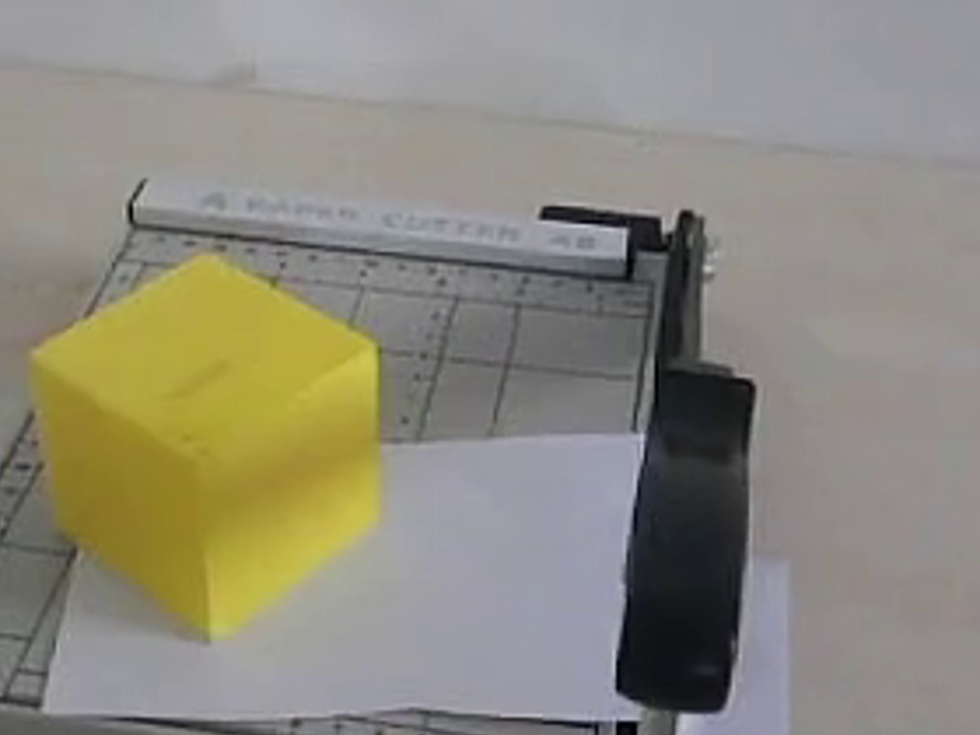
From this photo, how wide is the yellow cube seen at (211, 439) (cm)?
=> about 9.3 cm
What distance is there between the paper seen at (509, 565) and the yellow cube seen at (211, 439) (cm)?
=> about 9.4 cm
